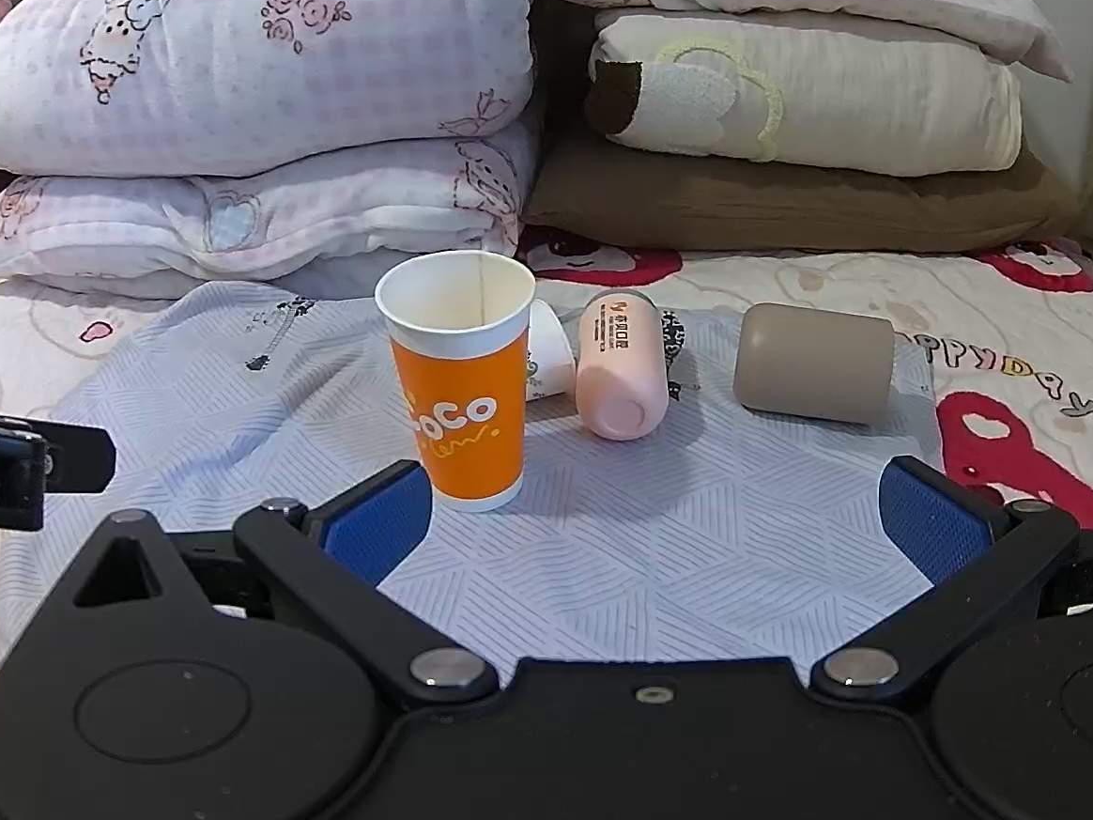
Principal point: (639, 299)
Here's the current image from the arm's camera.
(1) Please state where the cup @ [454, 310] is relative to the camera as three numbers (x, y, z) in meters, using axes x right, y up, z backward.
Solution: (-0.113, -0.001, -0.393)
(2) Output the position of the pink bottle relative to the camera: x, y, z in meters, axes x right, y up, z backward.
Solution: (-0.018, -0.033, -0.441)
